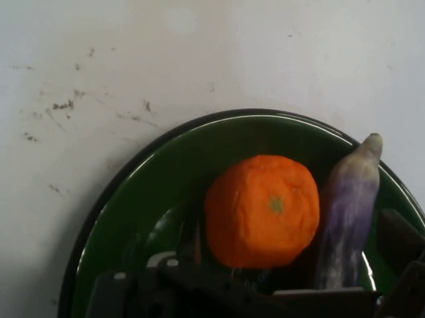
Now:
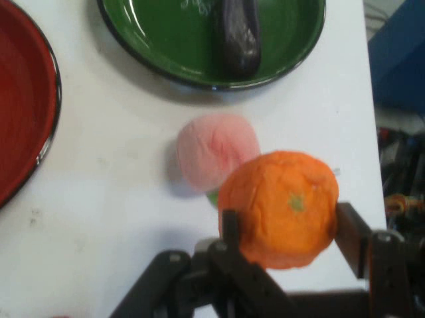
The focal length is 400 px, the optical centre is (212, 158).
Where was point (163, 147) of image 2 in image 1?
out of view
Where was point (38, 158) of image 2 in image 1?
out of view
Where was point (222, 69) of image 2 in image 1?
out of view
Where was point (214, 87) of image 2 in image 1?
out of view
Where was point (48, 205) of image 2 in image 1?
out of view
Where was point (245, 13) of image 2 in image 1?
out of view
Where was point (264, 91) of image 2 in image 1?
out of view
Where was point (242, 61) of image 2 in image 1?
out of view
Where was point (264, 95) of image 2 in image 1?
out of view
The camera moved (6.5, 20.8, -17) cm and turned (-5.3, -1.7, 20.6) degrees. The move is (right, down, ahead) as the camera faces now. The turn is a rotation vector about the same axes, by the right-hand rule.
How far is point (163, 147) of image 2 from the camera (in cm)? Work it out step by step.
Match in image 1: out of view, so can't triangulate
Depth by eye ≈ 36.2 cm
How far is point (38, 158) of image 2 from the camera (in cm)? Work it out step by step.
Match in image 1: out of view, so can't triangulate
Depth by eye ≈ 31.9 cm
